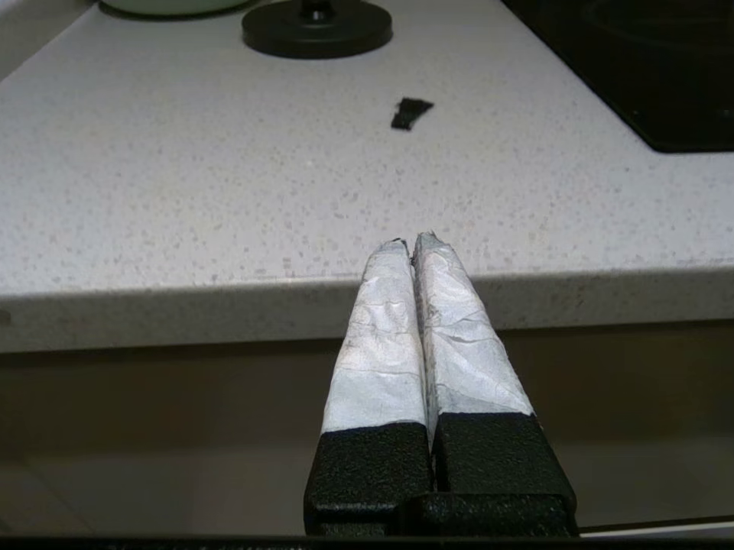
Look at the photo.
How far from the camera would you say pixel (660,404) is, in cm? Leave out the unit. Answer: 34.9
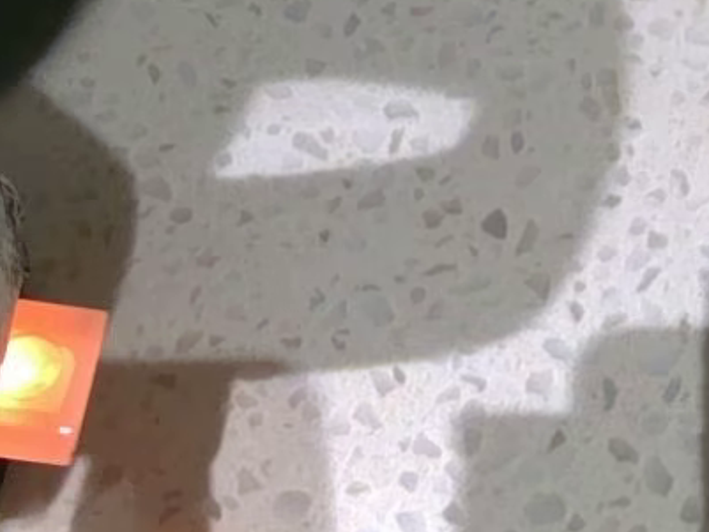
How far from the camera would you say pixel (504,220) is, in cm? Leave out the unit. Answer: 16.3
